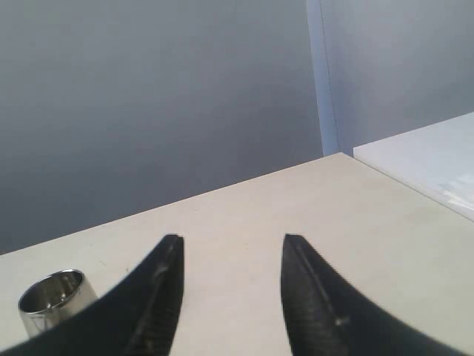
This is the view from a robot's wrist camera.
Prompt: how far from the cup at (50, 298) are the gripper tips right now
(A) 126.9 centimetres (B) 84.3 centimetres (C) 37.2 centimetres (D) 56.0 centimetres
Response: (C) 37.2 centimetres

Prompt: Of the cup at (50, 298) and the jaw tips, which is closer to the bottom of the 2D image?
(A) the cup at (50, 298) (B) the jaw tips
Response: (A) the cup at (50, 298)

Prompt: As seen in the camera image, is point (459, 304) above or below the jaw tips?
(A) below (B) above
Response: (A) below

